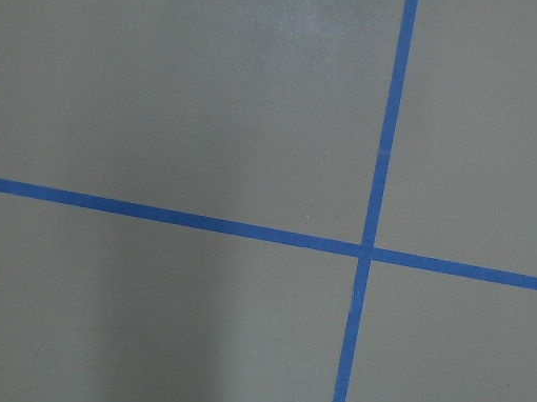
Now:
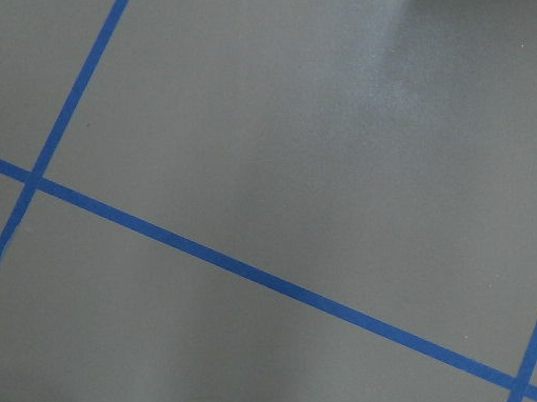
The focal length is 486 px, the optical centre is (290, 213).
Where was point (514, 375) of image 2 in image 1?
[359, 242]
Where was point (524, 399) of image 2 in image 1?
[372, 262]
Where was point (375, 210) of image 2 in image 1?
[197, 113]
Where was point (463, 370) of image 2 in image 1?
[311, 248]
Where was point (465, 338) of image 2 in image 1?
[308, 218]
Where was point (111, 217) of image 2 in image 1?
out of view
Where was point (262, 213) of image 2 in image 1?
[85, 138]
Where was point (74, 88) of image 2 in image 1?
out of view
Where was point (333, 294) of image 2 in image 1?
[172, 203]
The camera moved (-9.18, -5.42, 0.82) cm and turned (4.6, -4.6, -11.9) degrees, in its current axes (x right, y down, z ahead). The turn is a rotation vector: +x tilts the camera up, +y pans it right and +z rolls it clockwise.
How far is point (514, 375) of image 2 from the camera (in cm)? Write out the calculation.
Same point in image 1: (359, 242)
Lens distortion: small
Without the rotation = (359, 242) rotated by (-4.6, 4.6, 11.9) degrees = (388, 300)
Parallax in x = 388 - 514 = -126 px
Pixels from centre = 388 - 290 = 98 px
Depth = (focal length * move right - pixels from centre * move ahead) / parallax = (486 * (-9.18) - 98 * 0.82) / (-126) = (-4461.48 - 80.36) / (-126) = -4541.84 / (-126) = 36.0 cm
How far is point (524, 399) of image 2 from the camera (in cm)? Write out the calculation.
Same point in image 1: (372, 262)
Lens distortion: small
Without the rotation = (372, 262) rotated by (-4.6, 4.6, 11.9) degrees = (397, 323)
Parallax in x = 397 - 524 = -127 px
Pixels from centre = 397 - 290 = 107 px
Depth = (focal length * move right - pixels from centre * move ahead) / parallax = (486 * (-9.18) - 107 * 0.82) / (-127) = (-4461.48 - 87.74) / (-127) = -4549.22 / (-127) = 35.8 cm
